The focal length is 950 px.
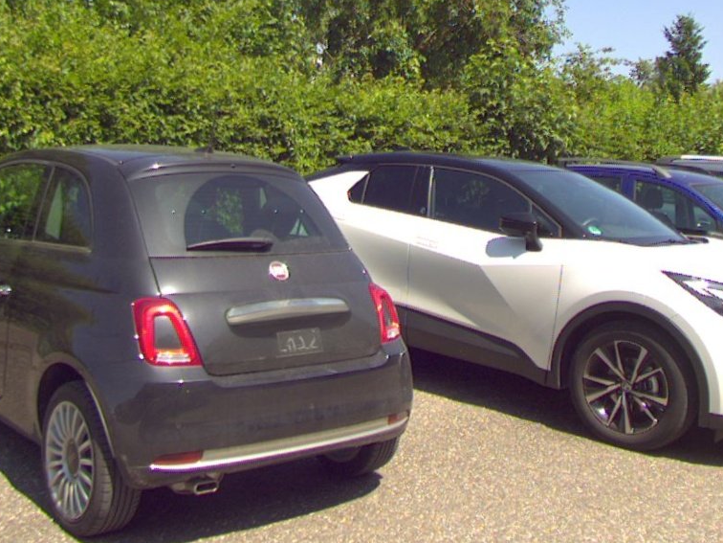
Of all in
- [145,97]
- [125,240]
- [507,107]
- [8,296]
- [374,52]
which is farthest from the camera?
[374,52]

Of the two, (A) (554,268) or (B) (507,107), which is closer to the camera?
(A) (554,268)

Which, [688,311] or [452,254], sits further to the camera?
[452,254]

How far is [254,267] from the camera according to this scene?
12.7ft

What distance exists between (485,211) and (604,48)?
12788 millimetres

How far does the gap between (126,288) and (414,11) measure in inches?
561

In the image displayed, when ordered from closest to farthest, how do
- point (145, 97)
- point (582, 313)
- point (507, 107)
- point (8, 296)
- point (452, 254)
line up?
point (8, 296) → point (582, 313) → point (452, 254) → point (145, 97) → point (507, 107)

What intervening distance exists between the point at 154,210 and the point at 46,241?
1.96ft

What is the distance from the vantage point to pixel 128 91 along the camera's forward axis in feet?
29.1

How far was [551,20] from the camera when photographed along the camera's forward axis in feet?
72.0

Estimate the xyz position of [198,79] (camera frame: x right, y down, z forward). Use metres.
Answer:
(-1.65, -1.87, 9.43)

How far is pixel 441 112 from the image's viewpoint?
12.5 metres

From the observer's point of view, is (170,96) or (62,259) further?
(170,96)

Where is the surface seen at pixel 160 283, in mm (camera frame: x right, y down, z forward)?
(-782, 45, 3643)

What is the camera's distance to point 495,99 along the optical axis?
12.9 meters

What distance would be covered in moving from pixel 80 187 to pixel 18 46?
16.7 ft

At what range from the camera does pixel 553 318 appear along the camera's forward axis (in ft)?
18.9

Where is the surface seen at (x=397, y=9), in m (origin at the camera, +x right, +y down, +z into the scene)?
(0.65, -4.58, 17.02)

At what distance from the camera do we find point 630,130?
15283mm

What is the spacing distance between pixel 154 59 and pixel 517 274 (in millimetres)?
4915

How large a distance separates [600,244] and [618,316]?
0.41 m

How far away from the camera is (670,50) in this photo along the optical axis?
80416mm

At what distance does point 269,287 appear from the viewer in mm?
3838
